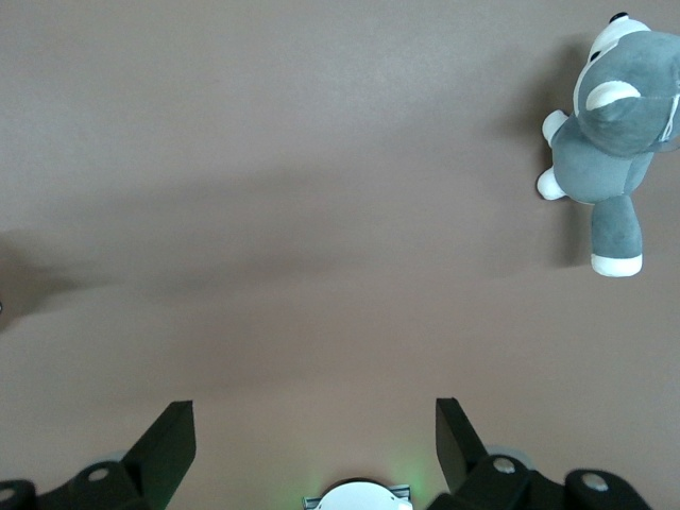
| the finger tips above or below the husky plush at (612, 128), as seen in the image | below |
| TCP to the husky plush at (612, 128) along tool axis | 24.5 centimeters |
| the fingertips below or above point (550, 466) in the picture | above |
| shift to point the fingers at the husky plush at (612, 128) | 27.3 centimeters right; 15.6 centimeters up |
